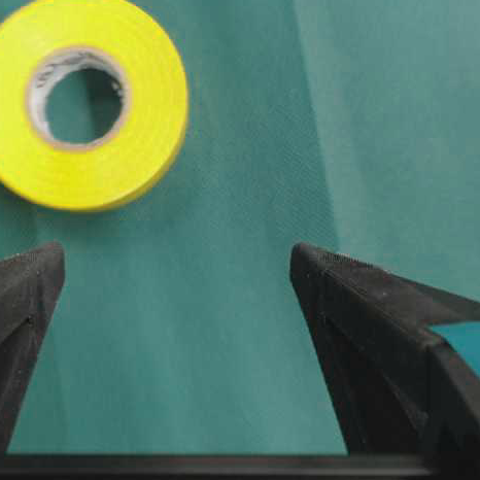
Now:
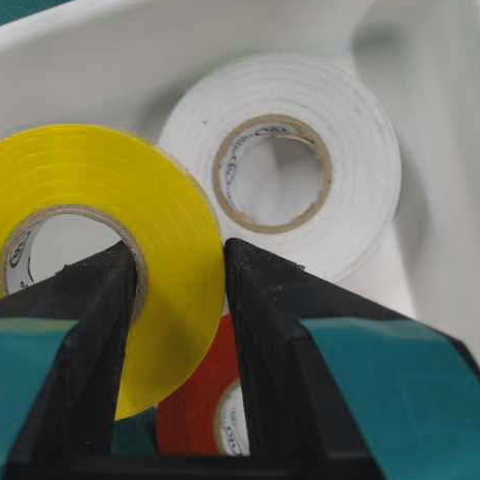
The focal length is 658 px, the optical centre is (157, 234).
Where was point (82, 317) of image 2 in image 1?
on the gripper
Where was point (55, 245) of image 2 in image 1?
out of view
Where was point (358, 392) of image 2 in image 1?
on the gripper
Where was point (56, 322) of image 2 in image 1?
on the gripper
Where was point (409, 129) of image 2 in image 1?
out of view
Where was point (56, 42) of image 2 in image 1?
out of view
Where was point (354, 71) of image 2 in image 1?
out of view
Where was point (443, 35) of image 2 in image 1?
out of view
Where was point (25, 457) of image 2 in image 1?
on the gripper
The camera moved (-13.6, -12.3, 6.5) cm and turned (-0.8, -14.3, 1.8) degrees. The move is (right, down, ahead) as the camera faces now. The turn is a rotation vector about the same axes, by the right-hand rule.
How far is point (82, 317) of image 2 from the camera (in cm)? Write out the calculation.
Same point in image 1: it moves with the camera, so can't triangulate
Depth by eye: about 9.7 cm
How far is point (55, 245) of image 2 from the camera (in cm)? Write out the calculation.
Same point in image 1: out of view, so can't triangulate
Depth by eye: about 23.5 cm
